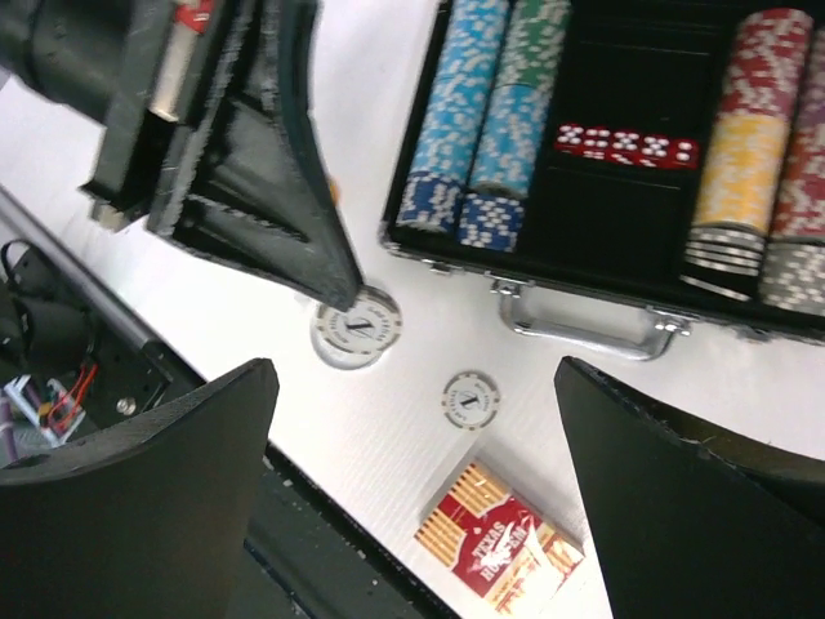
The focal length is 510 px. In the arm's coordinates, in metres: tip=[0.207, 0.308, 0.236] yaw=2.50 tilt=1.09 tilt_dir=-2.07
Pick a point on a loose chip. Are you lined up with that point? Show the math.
Loose chip: at (471, 399)
Going straight down, the gripper lands at: (496, 391)
Gap right in the picture ≈ -0.019 m
Gap up in the picture ≈ -0.005 m
Picture right, in the arm's axes = (cos(yaw), sin(yaw)) = (cos(2.50), sin(2.50)) = (-0.801, 0.598)
Picture up, in the arm's axes = (-sin(yaw), cos(yaw)) = (-0.598, -0.801)
Move = gap right × picture right + gap up × picture up = -0.019 × (-0.801, 0.598) + (-0.005) × (-0.598, -0.801) = (0.018, -0.007) m
Target = tip + move = (0.207, 0.308) + (0.018, -0.007) = (0.225, 0.301) m
Distance to move = √(0.018² + (-0.007)²) = 0.019 m
Lined up (within 0.02 m)? 0.019 < 0.02, so yes
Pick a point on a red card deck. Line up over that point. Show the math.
Red card deck: at (498, 542)
Going straight down, the gripper lands at: (496, 391)
Gap right in the picture ≈ -0.001 m
Gap up in the picture ≈ -0.097 m
Picture right, in the arm's axes = (cos(yaw), sin(yaw)) = (cos(2.50), sin(2.50)) = (-0.801, 0.598)
Picture up, in the arm's axes = (-sin(yaw), cos(yaw)) = (-0.598, -0.801)
Move = gap right × picture right + gap up × picture up = -0.001 × (-0.801, 0.598) + (-0.097) × (-0.598, -0.801) = (0.059, 0.077) m
Target = tip + move = (0.207, 0.308) + (0.059, 0.077) = (0.266, 0.385) m
Distance to move = √(0.059² + 0.077²) = 0.097 m
Already lined up (within 0.02 m)? 0.097 ≥ 0.02, so no
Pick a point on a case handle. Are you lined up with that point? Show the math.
Case handle: at (582, 334)
Going straight down, the gripper lands at: (496, 391)
Gap right in the picture ≈ 0.058 m
Gap up in the picture ≈ 0.037 m
Picture right, in the arm's axes = (cos(yaw), sin(yaw)) = (cos(2.50), sin(2.50)) = (-0.801, 0.598)
Picture up, in the arm's axes = (-sin(yaw), cos(yaw)) = (-0.598, -0.801)
Move = gap right × picture right + gap up × picture up = 0.058 × (-0.801, 0.598) + 0.037 × (-0.598, -0.801) = (-0.069, 0.005) m
Target = tip + move = (0.207, 0.308) + (-0.069, 0.005) = (0.138, 0.313) m
Distance to move = √((-0.069)² + 0.005²) = 0.069 m
Lined up (within 0.02 m)? 0.069 ≥ 0.02, so no
